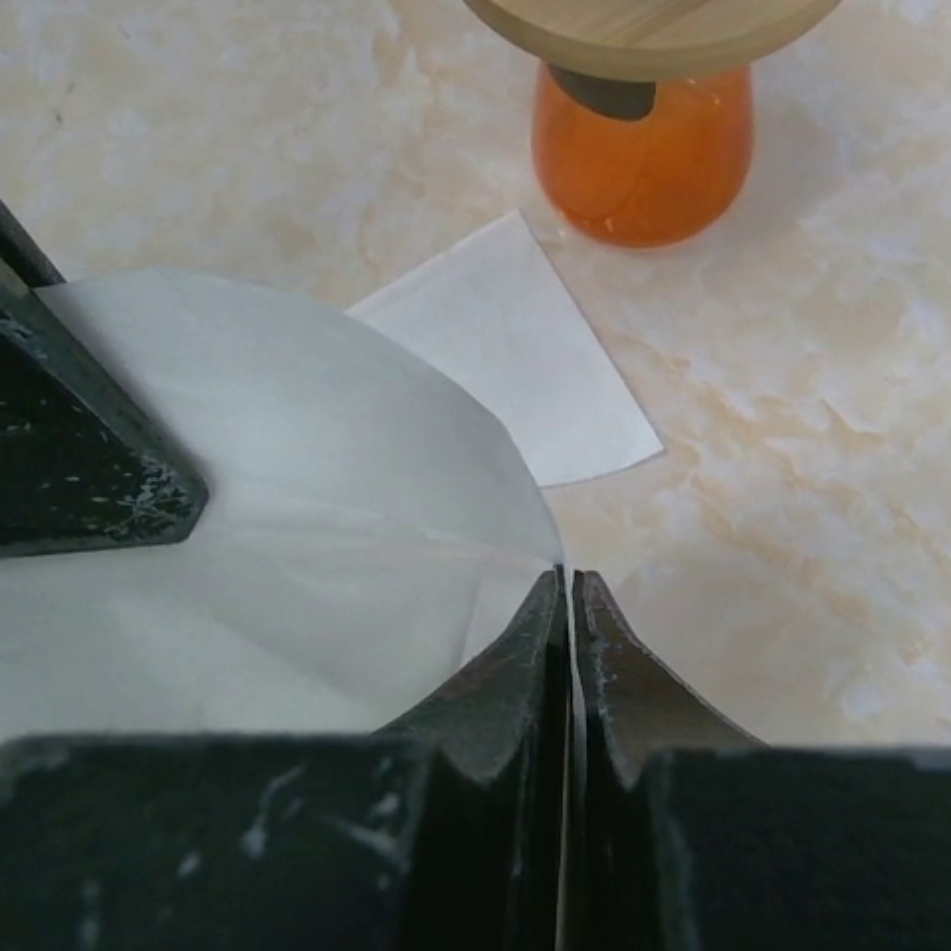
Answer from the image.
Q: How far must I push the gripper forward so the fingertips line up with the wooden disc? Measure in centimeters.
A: 10.9 cm
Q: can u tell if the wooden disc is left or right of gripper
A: Right
